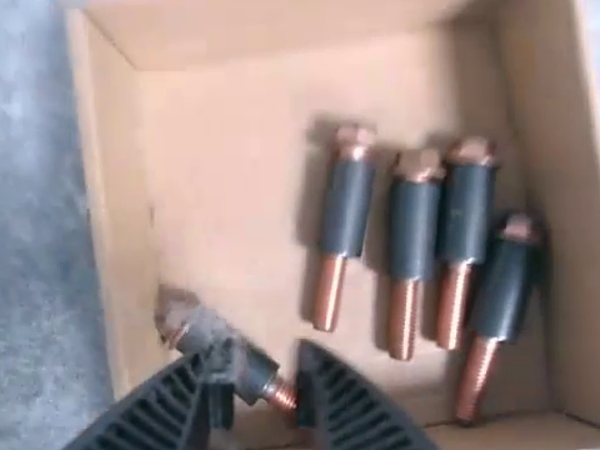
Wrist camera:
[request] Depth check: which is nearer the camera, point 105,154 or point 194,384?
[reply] point 194,384
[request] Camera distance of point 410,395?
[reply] 0.208 metres
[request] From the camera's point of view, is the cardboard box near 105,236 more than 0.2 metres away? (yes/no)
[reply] no
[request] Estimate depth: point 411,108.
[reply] 0.218 metres
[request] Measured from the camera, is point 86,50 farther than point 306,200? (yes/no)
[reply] no
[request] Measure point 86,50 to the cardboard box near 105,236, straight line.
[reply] 0.057 metres
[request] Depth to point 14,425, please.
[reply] 0.208 metres
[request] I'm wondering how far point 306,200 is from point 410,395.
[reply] 0.082 metres
